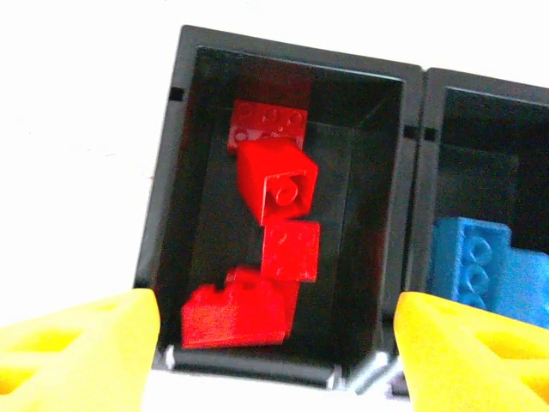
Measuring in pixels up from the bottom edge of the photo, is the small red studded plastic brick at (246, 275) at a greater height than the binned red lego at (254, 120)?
no
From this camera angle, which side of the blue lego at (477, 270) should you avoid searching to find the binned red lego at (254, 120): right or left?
right
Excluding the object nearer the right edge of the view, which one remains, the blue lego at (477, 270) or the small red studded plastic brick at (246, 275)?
the small red studded plastic brick
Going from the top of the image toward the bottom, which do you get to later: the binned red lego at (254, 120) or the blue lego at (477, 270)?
the blue lego
